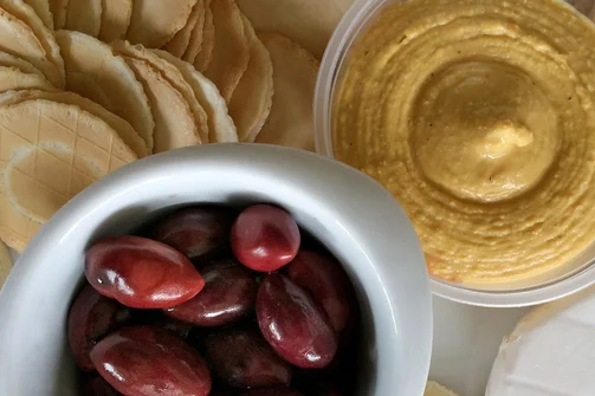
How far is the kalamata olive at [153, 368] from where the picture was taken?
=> About 24.6 centimetres
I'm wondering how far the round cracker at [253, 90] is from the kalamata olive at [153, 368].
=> About 13.7 centimetres
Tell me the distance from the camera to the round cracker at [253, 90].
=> About 35.9 centimetres
